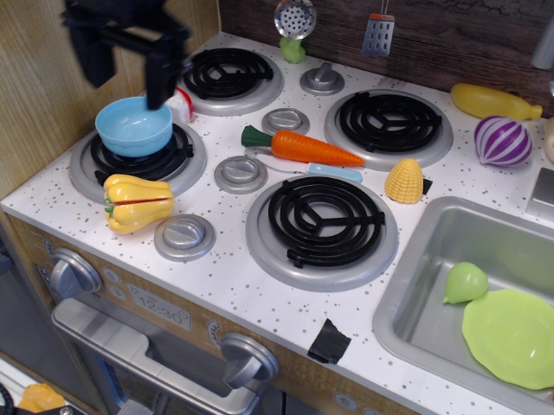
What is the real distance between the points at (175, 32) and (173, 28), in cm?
0.6
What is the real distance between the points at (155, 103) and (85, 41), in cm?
6.5
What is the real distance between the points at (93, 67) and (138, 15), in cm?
6.7
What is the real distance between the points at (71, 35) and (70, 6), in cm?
2.0
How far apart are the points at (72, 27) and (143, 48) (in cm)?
5.3
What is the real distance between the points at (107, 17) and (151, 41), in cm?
3.2
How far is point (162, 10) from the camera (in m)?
0.364
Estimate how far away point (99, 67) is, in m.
0.405
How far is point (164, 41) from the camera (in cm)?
35.8
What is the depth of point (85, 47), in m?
0.379
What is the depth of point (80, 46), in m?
0.377
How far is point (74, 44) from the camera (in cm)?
37.8
